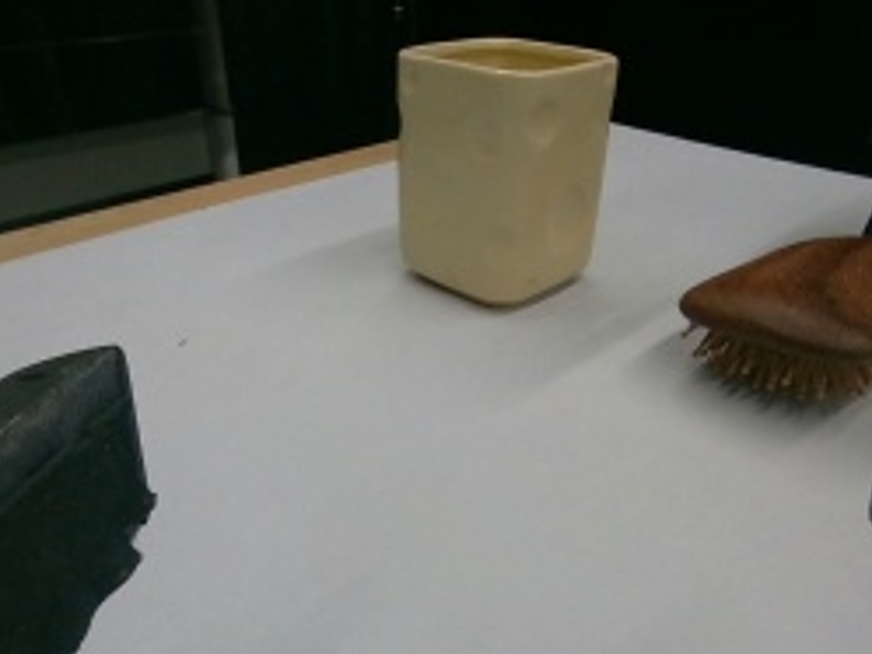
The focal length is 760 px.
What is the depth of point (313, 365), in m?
0.33
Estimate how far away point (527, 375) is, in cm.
32.5
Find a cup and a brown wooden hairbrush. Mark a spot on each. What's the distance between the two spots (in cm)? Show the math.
Cup: at (502, 99), depth ≈ 31.4 cm
Brown wooden hairbrush: at (817, 316), depth ≈ 29.5 cm
Difference across the image ≈ 15.3 cm
Depth difference = 31.4 − 29.5 = 1.9 cm
Distance = √(difference across the image² + depth difference²) = √(15.3² + 1.9²) = 15.4 cm
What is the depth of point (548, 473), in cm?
26.9
